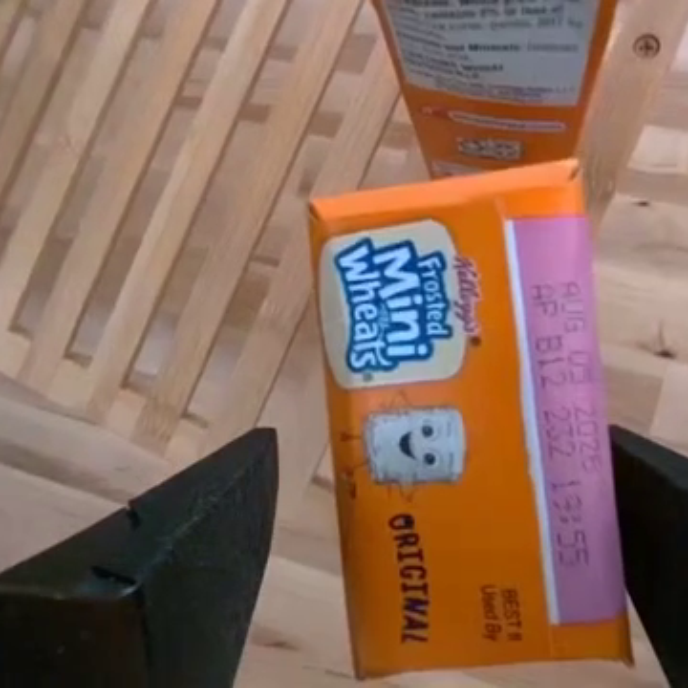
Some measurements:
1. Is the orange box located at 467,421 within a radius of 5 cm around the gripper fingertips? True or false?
True.
